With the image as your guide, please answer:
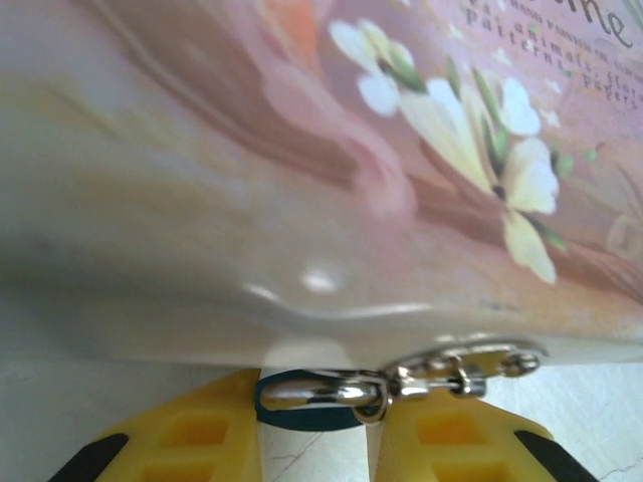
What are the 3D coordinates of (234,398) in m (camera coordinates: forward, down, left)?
(0.075, 0.030, 0.016)

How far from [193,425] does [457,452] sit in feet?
0.147

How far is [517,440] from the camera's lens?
0.060 meters

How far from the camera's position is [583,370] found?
183mm

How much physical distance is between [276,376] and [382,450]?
0.022 meters

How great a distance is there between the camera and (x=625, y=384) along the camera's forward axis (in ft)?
0.642

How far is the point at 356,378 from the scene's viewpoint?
0.068 metres

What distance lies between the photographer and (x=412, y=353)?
62 mm

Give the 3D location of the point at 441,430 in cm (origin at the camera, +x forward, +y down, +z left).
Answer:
(7.1, 3.4, -2.3)

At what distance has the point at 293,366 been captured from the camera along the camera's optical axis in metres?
0.064

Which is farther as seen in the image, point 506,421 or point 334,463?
point 334,463

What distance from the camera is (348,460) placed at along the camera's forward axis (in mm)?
114

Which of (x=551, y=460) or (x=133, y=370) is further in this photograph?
(x=133, y=370)

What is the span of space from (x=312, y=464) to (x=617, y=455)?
15.3 cm

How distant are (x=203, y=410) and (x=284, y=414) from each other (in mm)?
16

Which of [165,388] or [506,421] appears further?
[165,388]

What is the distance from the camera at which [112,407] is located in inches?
3.57

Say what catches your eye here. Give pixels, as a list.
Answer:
- tiny teal padlock (306,415)
- pink illustrated tin (301,151)
- clasp chain (467,367)
